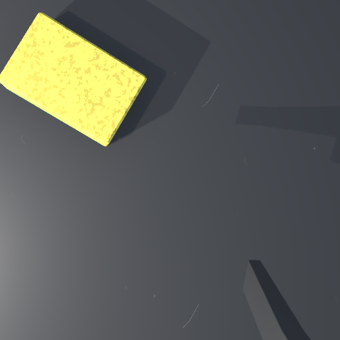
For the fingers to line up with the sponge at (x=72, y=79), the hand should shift 4.3 centimeters left.
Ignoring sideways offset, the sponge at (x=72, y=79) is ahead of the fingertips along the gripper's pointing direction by 22.2 centimeters.
